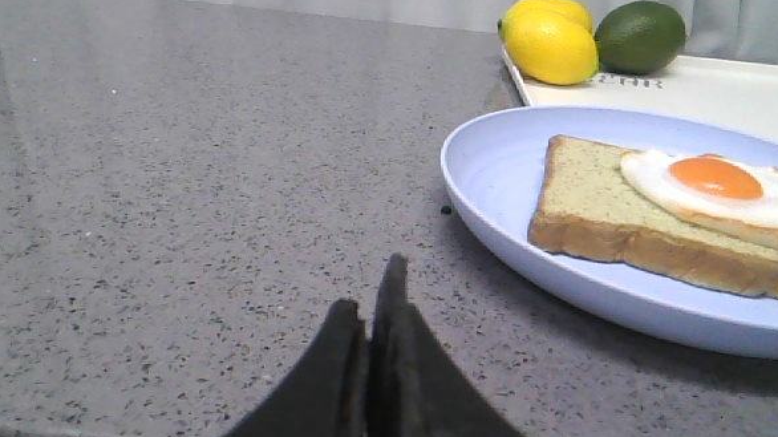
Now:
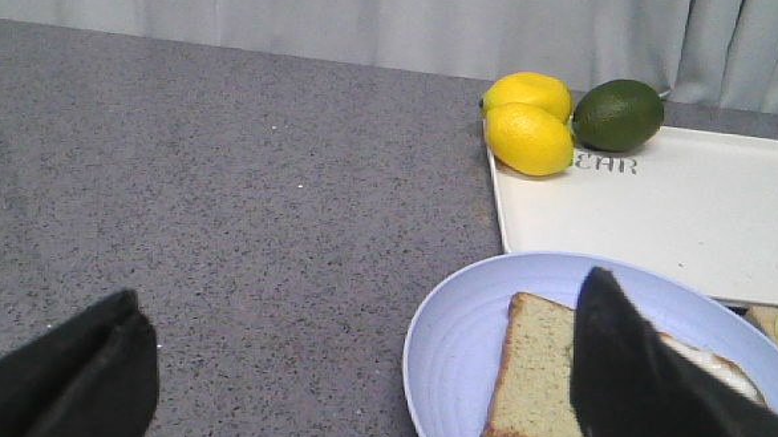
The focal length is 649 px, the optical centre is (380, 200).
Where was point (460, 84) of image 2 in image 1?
[473, 34]
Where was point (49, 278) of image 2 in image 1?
[58, 130]
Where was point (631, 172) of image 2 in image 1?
[656, 87]
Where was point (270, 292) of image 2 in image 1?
[291, 147]
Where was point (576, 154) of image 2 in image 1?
[599, 73]
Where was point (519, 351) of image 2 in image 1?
[564, 168]
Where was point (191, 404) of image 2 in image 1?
[211, 213]
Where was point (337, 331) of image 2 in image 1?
[365, 173]
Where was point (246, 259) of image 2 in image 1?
[264, 126]
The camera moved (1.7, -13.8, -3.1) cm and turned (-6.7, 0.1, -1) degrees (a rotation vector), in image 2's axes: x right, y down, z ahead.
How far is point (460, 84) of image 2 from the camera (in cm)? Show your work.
In image 1: (473, 34)
Lens distortion: small
Corrected for the turn = (473, 34) rotated by (6.7, -0.1, 1) degrees = (479, -48)
Disparity in y = -48 - 84 = -132 px
Pixels from centre = -48 - 200 = -248 px
Depth = (focal length * move down - pixels from centre * move ahead) / disparity = (649 * (-13.8) - (-248) * (-3.1)) / (-132) = (-8956.2 - 768.8) / (-132) = -9725 / (-132) = 73.7 cm
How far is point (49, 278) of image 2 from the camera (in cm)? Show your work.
In image 1: (58, 130)
Lens distortion: small
Corrected for the turn = (58, 130) rotated by (6.7, -0.1, 1) degrees = (52, 46)
Disparity in y = 46 - 278 = -232 px
Pixels from centre = 46 - 200 = -154 px
Depth = (focal length * move down - pixels from centre * move ahead) / disparity = (649 * (-13.8) - (-154) * (-3.1)) / (-232) = (-8956.2 - 477.4) / (-232) = -9433.6 / (-232) = 40.7 cm
